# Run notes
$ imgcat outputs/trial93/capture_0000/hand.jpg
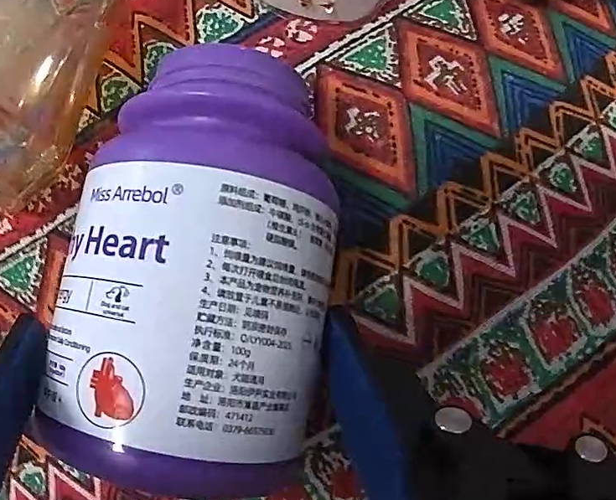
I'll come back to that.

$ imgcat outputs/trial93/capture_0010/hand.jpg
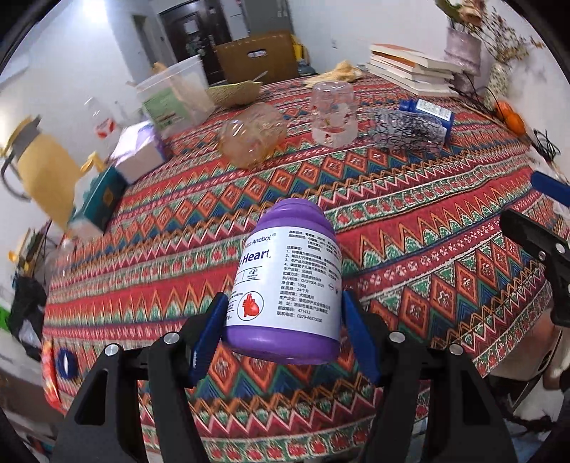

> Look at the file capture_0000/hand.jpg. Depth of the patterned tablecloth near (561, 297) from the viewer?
~5.7 in
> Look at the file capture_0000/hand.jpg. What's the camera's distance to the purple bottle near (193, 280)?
~3.7 in
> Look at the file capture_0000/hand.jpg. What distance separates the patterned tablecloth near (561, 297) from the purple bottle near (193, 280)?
~4.4 in
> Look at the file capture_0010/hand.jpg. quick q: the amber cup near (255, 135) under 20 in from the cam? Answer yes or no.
Yes
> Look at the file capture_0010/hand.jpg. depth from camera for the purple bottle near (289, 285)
~3.8 in
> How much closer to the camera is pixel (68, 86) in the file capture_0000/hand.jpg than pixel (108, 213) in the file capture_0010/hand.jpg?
7.3 in
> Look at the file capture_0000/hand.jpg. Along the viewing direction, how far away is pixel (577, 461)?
~3.0 in
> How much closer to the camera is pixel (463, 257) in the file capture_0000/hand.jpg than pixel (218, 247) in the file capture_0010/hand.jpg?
3.6 in
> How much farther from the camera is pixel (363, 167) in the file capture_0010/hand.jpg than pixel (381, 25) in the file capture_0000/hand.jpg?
4.0 in
